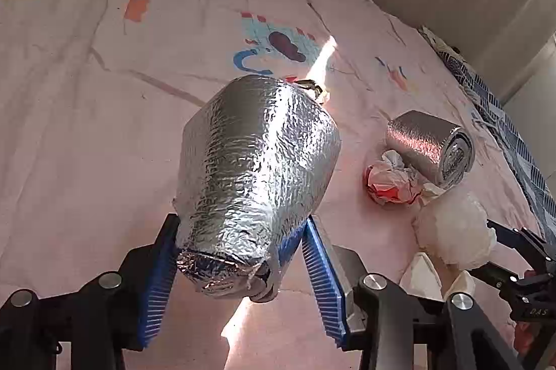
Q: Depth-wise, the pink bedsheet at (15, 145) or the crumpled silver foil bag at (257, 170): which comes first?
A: the crumpled silver foil bag
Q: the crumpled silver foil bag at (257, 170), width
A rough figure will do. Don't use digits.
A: fifty-six millimetres
